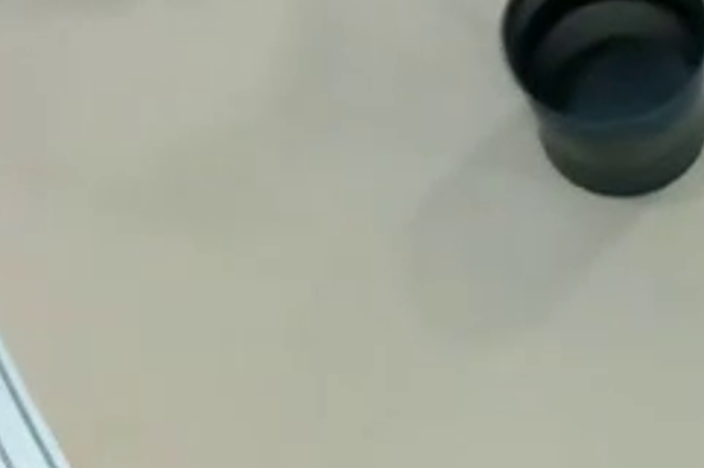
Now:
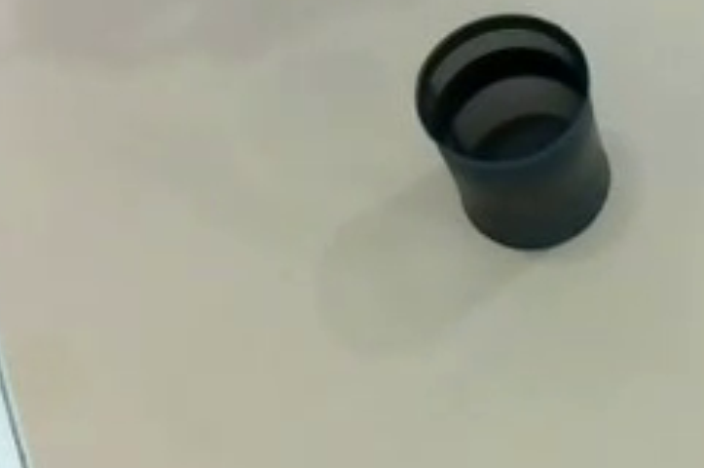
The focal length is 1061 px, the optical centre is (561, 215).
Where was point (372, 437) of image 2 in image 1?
[504, 435]
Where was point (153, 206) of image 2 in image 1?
[180, 212]
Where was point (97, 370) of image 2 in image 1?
[161, 415]
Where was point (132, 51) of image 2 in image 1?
[111, 34]
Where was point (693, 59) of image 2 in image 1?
out of view
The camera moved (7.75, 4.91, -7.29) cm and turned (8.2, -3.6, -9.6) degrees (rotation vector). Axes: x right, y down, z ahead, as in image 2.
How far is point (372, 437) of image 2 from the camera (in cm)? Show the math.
Match in image 1: (504, 435)
Lens distortion: small
With the camera's turn undone = (504, 435) rotated by (-8.2, 3.6, 9.6) degrees = (519, 590)
Parallax in y = 590 - 437 = 153 px
Pixels from centre = 590 - 215 = 375 px
Depth = (focal length * move down - pixels from centre * move ahead) / parallax = (1061 * 4.91 - 375 * (-7.29)) / 153 = (5209.51 - (-2733.75)) / 153 = 7943.26 / 153 = 51.9 cm
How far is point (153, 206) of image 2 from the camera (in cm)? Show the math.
Match in image 1: (180, 212)
Lens distortion: too large to triangulate
Depth by eye ~ 60.4 cm
